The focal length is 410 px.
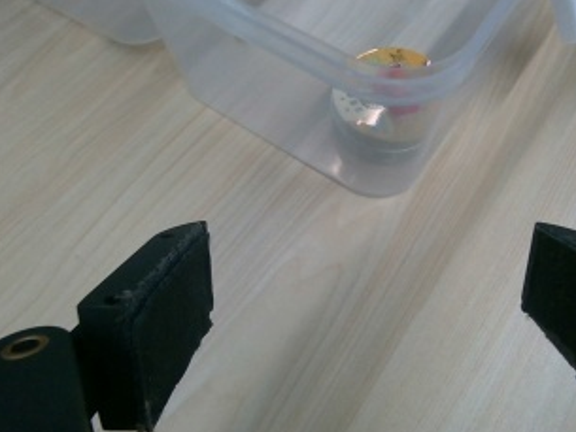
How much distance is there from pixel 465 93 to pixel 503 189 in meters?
0.074

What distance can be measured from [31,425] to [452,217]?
216mm

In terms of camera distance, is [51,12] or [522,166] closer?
[522,166]

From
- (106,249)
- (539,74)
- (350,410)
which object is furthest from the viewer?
(539,74)

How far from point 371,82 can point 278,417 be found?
15.7 centimetres

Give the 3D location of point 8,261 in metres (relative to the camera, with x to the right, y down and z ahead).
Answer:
(-0.156, 0.026, 0.248)

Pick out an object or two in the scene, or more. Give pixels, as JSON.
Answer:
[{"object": "tin", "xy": [384, 112]}]

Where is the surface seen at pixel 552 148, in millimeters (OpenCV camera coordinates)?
(165, -43, 239)

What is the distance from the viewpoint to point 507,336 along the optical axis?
19.6 cm

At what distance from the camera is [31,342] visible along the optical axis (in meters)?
0.068

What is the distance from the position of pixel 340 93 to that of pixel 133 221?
0.142 metres

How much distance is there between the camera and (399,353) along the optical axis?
200mm

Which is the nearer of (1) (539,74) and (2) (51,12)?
(1) (539,74)

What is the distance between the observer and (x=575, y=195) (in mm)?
224

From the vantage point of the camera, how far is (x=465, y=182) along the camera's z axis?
23.5 cm

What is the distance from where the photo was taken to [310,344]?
207 millimetres

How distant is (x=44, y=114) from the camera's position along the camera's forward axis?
292 mm

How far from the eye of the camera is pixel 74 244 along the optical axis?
0.812 feet
